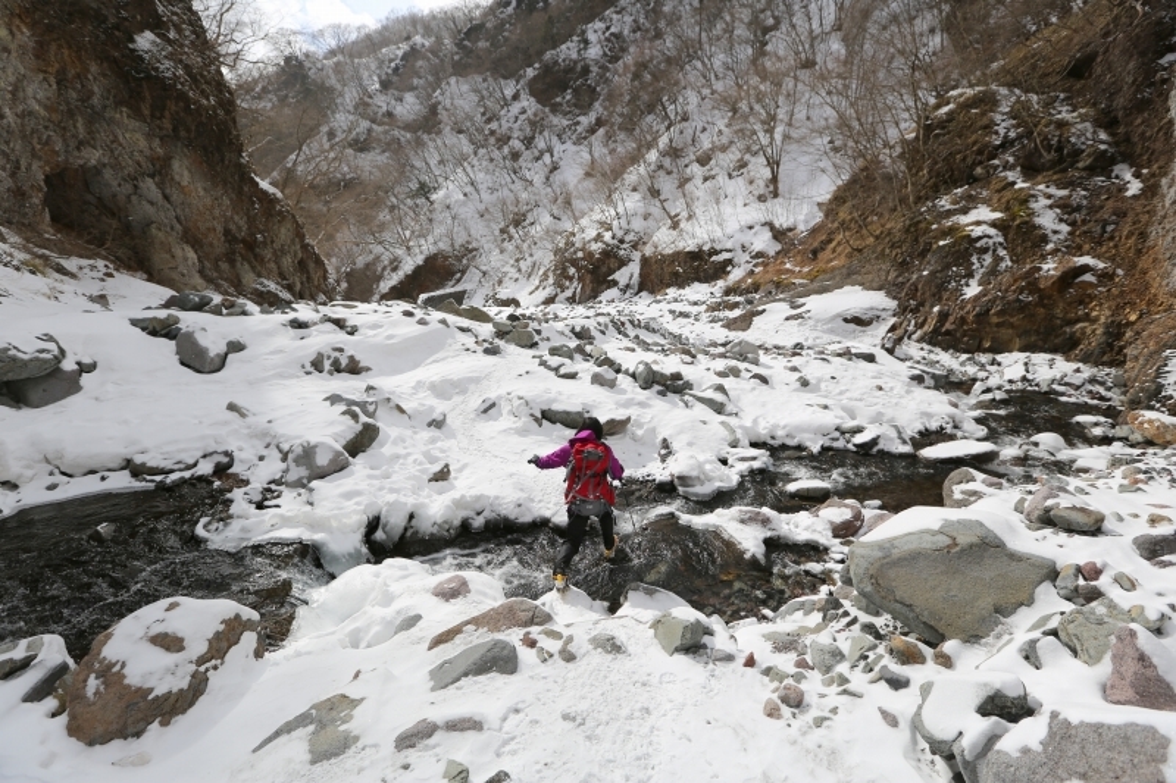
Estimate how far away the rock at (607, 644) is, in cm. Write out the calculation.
Edges: (588, 640), (626, 649)
Real span ≈ 25.9 cm
Span in pixels = sqrt((626 - 588)^2 + (649 - 640)^2) = 39 px
Focal length ≈ 500 px
Depth = focal length * real span / span in pixels = 500 * 25.9 / 39 = 332.1 cm
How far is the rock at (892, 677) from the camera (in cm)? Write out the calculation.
Edges: (873, 672), (909, 684)
Real span ≈ 22.0 cm
Span in pixels = sqrt((909 - 873)^2 + (684 - 672)^2) = 38 px
Depth = focal length * real span / span in pixels = 500 * 22.0 / 38 = 289.5 cm
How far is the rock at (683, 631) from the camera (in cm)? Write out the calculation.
Edges: (651, 628), (707, 628)
Real span ≈ 36.2 cm
Span in pixels = 707 - 651 = 56 px
Depth = focal length * real span / span in pixels = 500 * 36.2 / 56 = 323.2 cm
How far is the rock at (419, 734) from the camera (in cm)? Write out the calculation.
Edges: (394, 747), (436, 722)
Real span ≈ 25.3 cm
Span in pixels = sqrt((436 - 394)^2 + (747 - 722)^2) = 49 px
Depth = focal length * real span / span in pixels = 500 * 25.3 / 49 = 258.2 cm
